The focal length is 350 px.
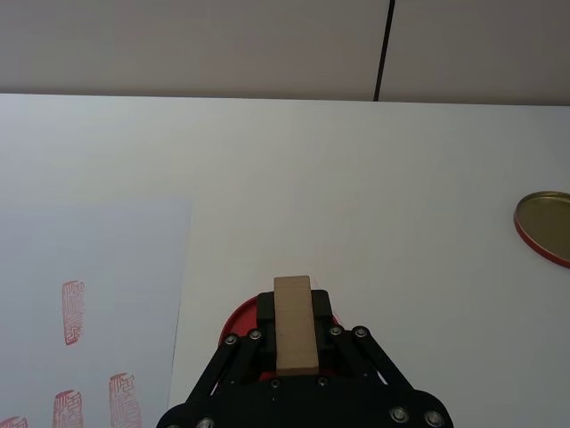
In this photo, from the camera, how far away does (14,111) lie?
0.304 metres

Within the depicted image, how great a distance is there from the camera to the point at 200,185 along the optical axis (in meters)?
0.246

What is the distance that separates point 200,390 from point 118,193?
0.166 m

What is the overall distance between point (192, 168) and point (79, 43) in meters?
0.200

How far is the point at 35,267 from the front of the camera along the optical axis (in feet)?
0.676

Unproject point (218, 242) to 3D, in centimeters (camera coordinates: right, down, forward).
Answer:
(-4.0, 1.8, 21.6)

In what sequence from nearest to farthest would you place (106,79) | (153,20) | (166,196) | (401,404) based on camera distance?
1. (401,404)
2. (166,196)
3. (153,20)
4. (106,79)

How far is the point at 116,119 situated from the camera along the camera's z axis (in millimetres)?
294

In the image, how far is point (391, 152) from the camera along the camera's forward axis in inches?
10.30

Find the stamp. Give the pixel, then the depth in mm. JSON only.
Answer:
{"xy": [296, 325], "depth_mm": 152}

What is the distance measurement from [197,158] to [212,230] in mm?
70

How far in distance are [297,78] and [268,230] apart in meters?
0.191

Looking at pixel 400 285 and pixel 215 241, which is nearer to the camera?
pixel 400 285

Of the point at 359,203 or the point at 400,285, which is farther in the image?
the point at 359,203

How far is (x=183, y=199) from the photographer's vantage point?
23.8cm

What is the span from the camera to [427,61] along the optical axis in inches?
12.72

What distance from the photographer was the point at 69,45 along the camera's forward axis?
336 mm

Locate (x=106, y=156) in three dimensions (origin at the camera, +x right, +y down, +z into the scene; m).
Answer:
(-0.135, -0.044, 0.267)
